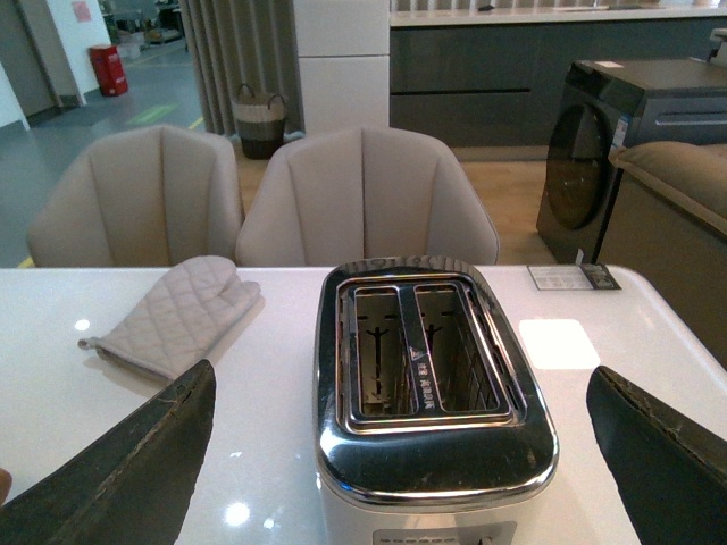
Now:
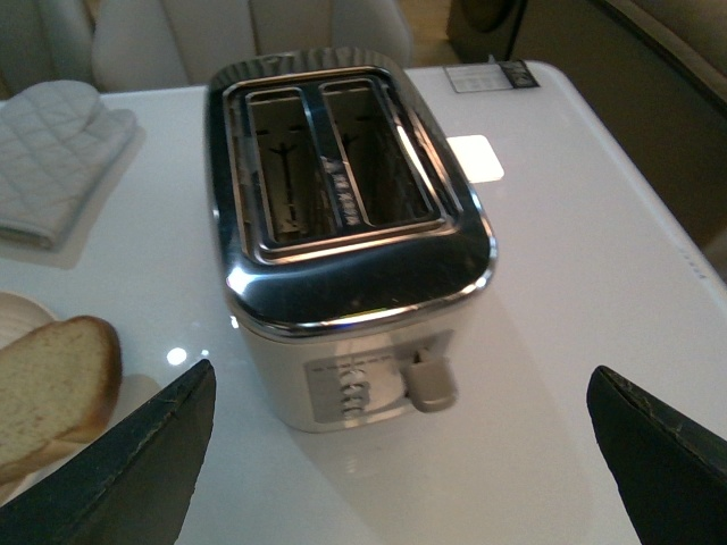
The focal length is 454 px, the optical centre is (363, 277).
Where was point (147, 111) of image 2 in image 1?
[269, 284]
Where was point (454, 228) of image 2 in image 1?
[520, 423]
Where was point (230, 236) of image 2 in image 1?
[326, 405]
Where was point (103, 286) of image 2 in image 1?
hidden
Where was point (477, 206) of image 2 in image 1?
[542, 404]
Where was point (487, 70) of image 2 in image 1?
[569, 271]
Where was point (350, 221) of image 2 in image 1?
[427, 405]
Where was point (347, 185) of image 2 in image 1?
[427, 373]
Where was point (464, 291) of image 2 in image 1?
[526, 484]
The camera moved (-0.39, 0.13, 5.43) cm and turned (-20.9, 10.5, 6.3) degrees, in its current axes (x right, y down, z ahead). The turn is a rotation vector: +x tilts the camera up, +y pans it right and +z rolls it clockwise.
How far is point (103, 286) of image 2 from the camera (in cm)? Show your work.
Match in image 1: hidden, so can't triangulate
Estimated depth ≈ 44.2 cm
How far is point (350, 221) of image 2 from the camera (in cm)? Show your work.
Match in image 1: (427, 405)
Lens distortion: small
With the camera's turn undone = (427, 405) rotated by (20.9, -10.5, -6.3) degrees = (346, 233)
Shift in y = 233 - 221 = 12 px
Pixels from centre = 233 - 277 = -44 px
Depth = (focal length × move down - pixels from centre × move ahead) / shift = (454 × 0.13 - (-44) × 5.43) / 12 = (59.02 - (-238.92)) / 12 = 297.94 / 12 = 24.8 cm
